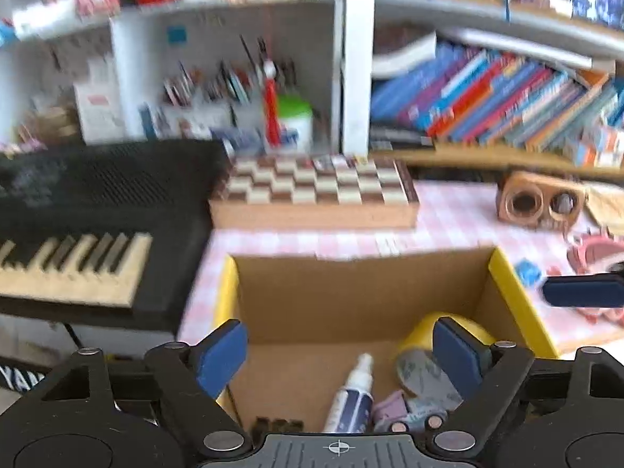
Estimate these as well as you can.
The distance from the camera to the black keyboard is 48.9cm.
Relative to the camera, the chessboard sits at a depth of 54.2cm.
